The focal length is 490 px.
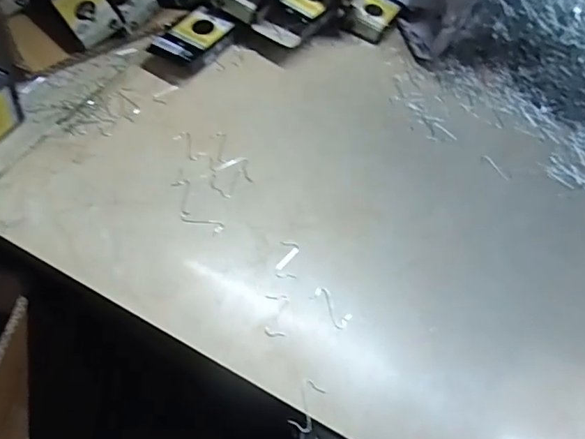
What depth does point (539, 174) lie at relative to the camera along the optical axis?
51.1 cm

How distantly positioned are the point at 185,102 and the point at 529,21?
397 mm

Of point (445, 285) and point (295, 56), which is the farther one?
point (295, 56)

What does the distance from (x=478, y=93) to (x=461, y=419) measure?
37.3cm

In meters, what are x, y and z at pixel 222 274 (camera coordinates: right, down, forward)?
(-0.057, 0.044, 0.388)

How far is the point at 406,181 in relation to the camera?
1.556 ft

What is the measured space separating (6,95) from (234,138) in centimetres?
20.3

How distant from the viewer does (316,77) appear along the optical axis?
551 mm

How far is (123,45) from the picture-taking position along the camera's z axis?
1.718 ft

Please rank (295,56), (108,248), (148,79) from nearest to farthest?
(108,248)
(148,79)
(295,56)

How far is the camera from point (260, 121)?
491mm

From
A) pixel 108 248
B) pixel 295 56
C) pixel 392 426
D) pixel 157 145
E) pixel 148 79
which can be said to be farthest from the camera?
pixel 295 56

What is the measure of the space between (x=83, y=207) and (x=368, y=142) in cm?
27.7

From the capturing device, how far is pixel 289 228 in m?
0.43

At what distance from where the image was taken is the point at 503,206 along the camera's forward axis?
0.48m

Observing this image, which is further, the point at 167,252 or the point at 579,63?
the point at 579,63

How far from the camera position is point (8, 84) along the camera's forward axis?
1.330 ft

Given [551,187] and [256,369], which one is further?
[551,187]

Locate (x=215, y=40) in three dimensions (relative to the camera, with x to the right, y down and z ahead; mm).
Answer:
(-84, -194, 530)

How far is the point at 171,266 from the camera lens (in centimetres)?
38.8

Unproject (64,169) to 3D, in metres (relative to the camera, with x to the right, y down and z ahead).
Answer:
(-0.204, -0.045, 0.423)

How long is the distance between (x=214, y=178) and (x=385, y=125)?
19.1cm

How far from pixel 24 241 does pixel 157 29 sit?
29.0 cm
